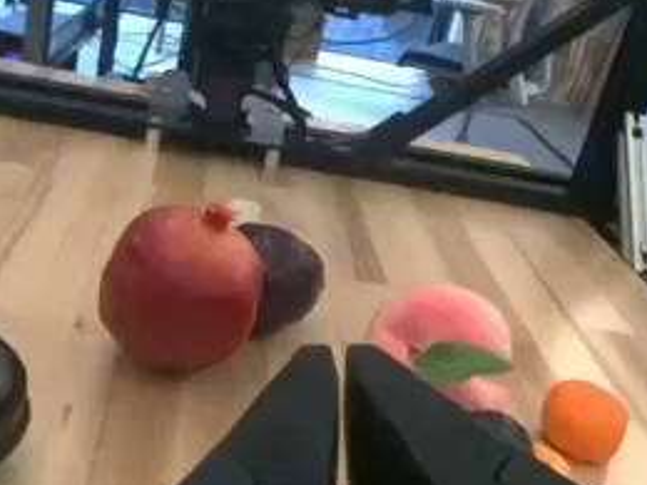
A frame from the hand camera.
### which one's actually smaller, the small orange fruit at (x=583, y=409) or the red fruit at (x=180, y=279)?
The small orange fruit

### In the image, should the small orange fruit at (x=583, y=409) move up or down to reach the dark purple fruit at (x=289, y=259)?
Up

### To put the red fruit at (x=180, y=279) at the small orange fruit at (x=583, y=409), which way in the frame must it move? Answer with up or down.
Down

### For horizontal centring in the photo, must the red fruit at (x=180, y=279) travel left or right?
Right

